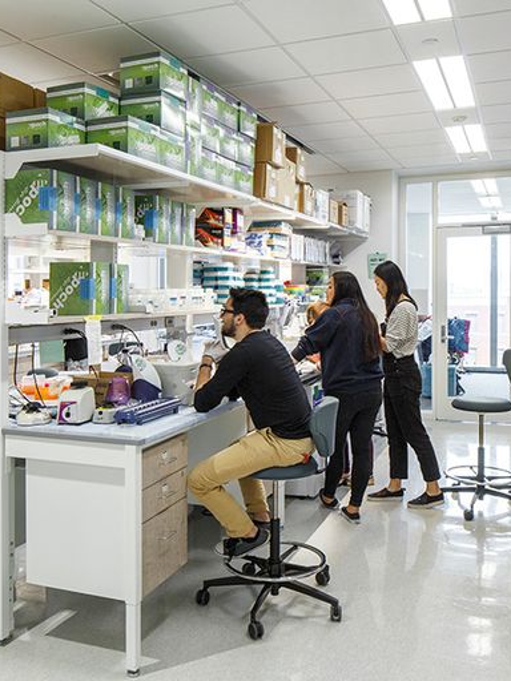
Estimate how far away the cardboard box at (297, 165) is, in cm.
564.5
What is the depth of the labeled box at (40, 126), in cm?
298.4
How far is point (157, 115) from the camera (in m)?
3.52
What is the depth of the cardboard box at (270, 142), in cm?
485.2
